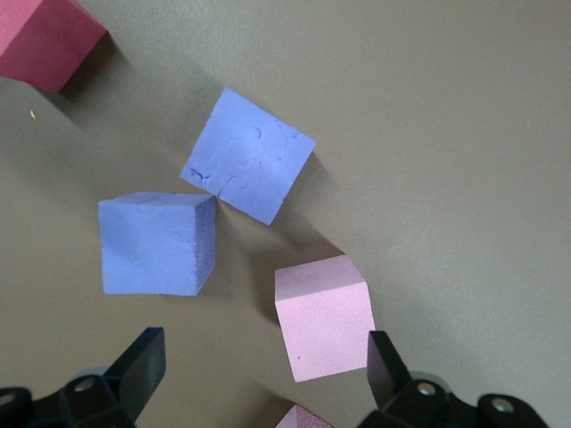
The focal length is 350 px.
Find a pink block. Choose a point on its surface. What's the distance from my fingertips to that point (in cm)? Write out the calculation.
Where the fingertips would meet: pixel (266, 348), depth ≈ 16.4 cm
Pink block: pixel (323, 316), depth ≈ 22.0 cm
Forward = object depth - fingertip depth = 22.0 - 16.4 = 5.6 cm
Right of the fingertips ≈ 3.3 cm
Down from the fingertips ≈ 0.1 cm
Straight-line distance = √(forward² + right² + down²) = √(5.6² + 3.3² + 0.1²) = 6.5 cm
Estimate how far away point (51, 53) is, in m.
0.22
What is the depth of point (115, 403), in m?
0.09
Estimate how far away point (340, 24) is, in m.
0.25
